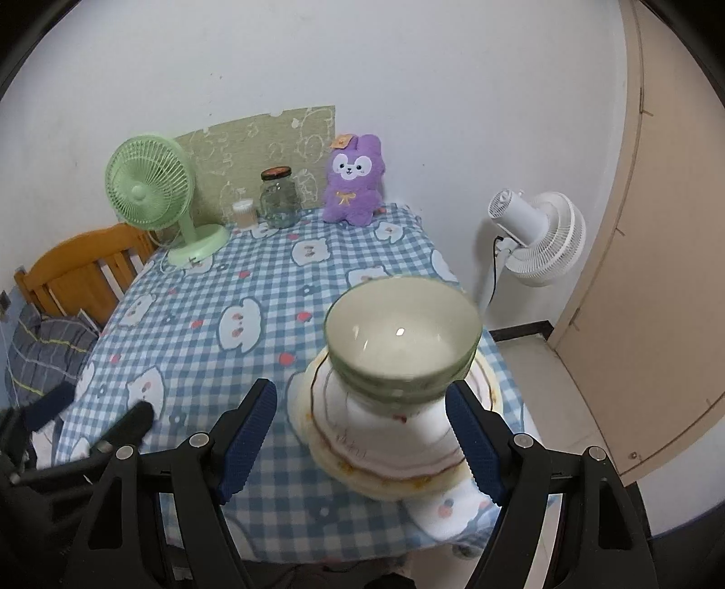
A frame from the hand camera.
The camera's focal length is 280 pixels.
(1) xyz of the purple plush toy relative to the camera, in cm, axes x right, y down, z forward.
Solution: (-1.0, -31.4, 56.1)
